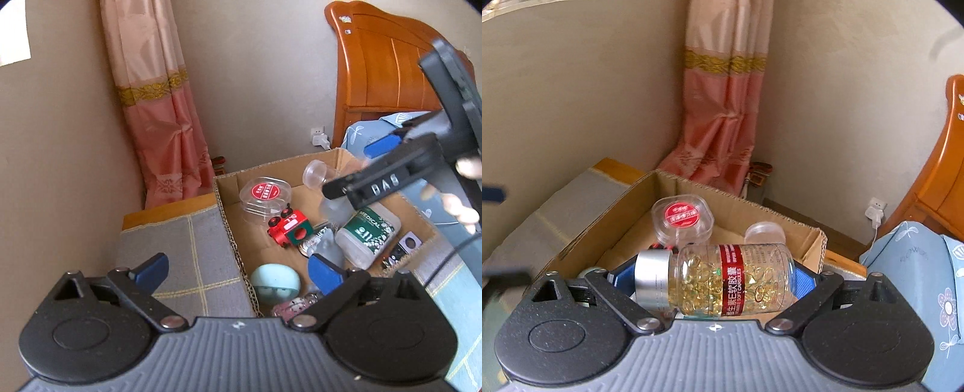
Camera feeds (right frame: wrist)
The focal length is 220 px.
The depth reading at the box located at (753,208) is 27.7 centimetres.
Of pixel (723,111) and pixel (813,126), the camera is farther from pixel (813,126).
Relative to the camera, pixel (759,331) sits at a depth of 5.5 centimetres.
